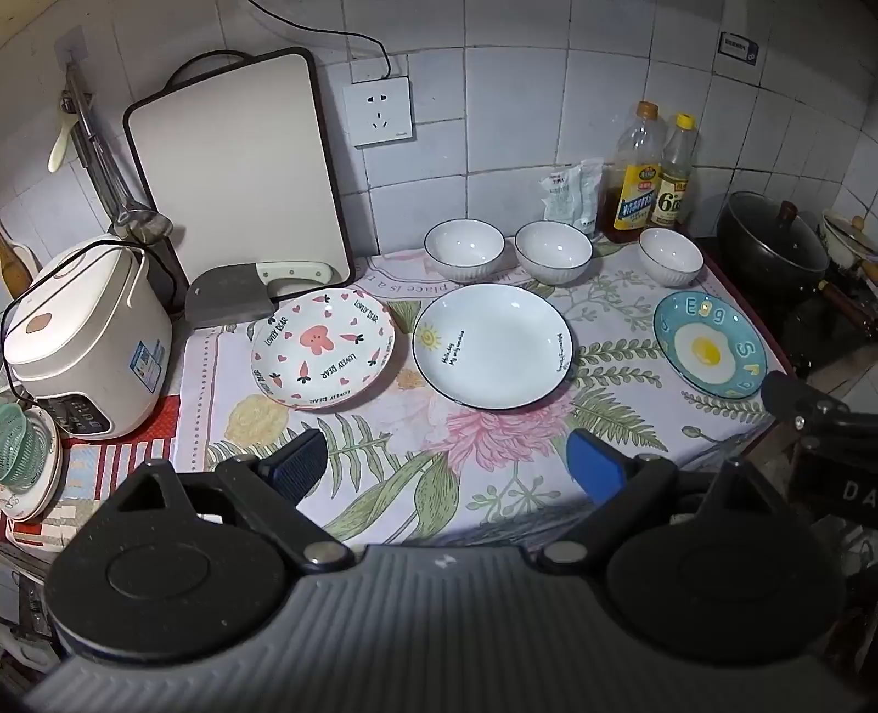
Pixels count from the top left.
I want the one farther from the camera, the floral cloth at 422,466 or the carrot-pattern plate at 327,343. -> carrot-pattern plate
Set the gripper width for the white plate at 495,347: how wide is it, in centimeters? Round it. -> 20
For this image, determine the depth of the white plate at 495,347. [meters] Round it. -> 0.53
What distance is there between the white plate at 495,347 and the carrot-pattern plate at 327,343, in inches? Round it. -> 9
